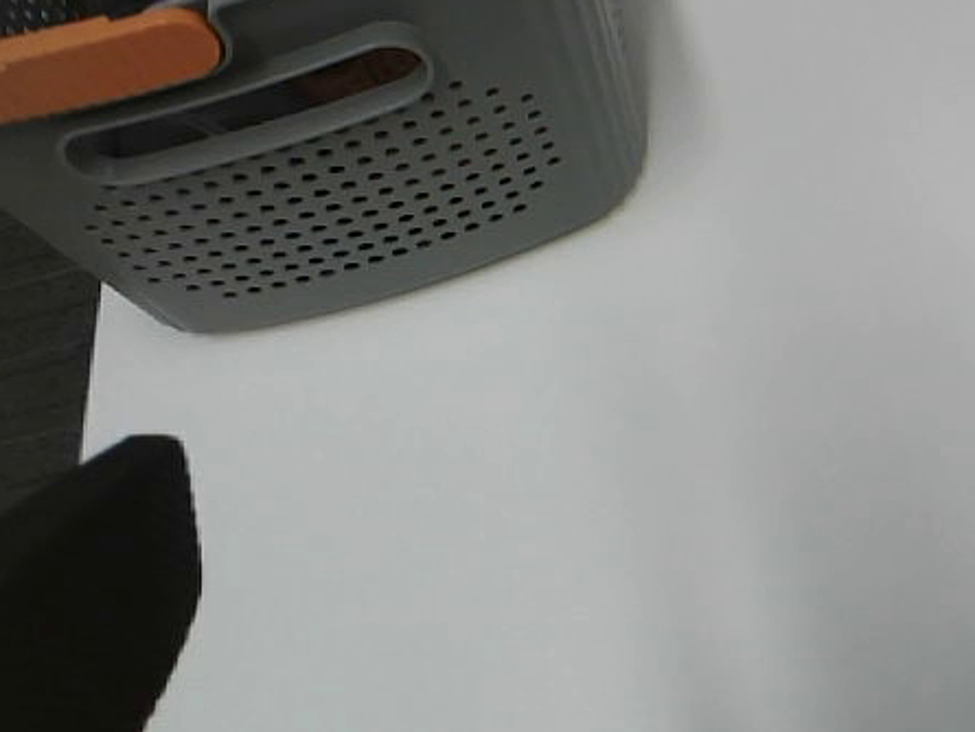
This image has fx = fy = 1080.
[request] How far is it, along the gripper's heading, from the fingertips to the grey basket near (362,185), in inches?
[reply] 10.7 inches.
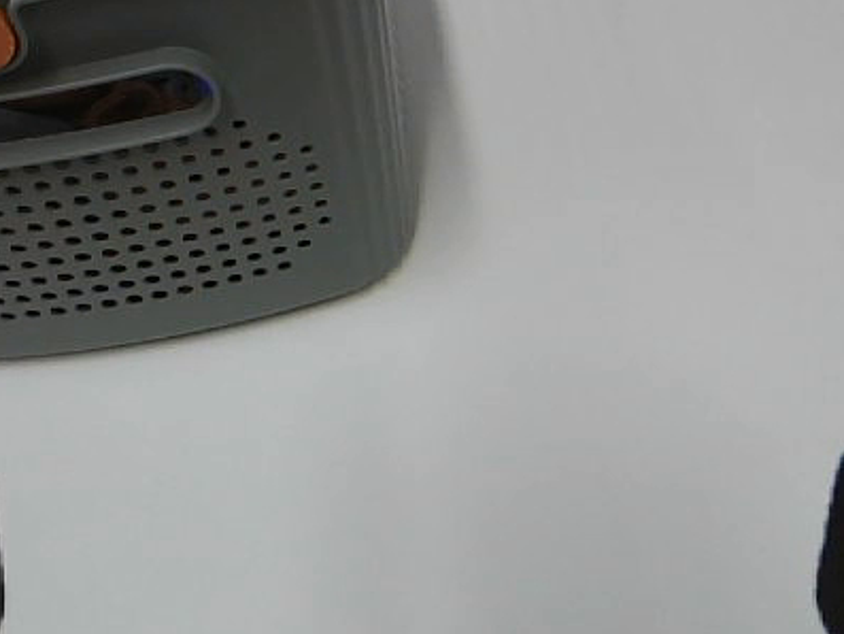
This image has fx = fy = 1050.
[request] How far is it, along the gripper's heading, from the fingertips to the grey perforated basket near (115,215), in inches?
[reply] 10.4 inches.
